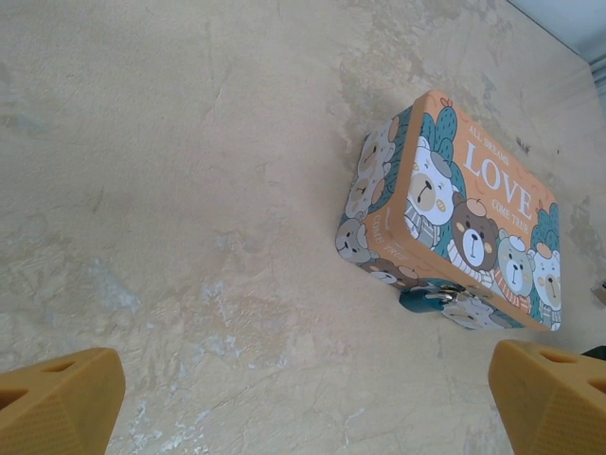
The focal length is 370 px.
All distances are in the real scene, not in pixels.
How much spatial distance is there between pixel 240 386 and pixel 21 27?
23.6 cm

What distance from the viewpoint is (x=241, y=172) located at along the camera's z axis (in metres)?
0.254

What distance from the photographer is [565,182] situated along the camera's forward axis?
0.526 metres

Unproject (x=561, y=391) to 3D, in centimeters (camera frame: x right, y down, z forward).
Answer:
(4.9, 3.1, 6.8)

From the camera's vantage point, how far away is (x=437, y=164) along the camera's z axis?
0.250 m

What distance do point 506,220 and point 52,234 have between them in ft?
0.974

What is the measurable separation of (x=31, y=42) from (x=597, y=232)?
2.244ft

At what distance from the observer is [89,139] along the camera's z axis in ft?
0.680

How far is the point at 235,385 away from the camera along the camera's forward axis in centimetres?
21.6

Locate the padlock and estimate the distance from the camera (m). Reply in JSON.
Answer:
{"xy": [423, 299], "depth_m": 0.283}

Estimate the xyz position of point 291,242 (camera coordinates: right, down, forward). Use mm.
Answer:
(-6, 10, 261)

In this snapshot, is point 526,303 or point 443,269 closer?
point 443,269

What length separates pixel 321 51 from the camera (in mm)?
326

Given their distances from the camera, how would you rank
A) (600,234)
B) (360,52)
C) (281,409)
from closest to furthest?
(281,409)
(360,52)
(600,234)

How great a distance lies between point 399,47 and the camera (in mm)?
391

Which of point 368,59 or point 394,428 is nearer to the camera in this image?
point 394,428

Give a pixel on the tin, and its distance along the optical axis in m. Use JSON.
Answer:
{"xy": [454, 209], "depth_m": 0.248}

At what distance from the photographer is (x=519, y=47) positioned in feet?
1.843

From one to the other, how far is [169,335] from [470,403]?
259mm
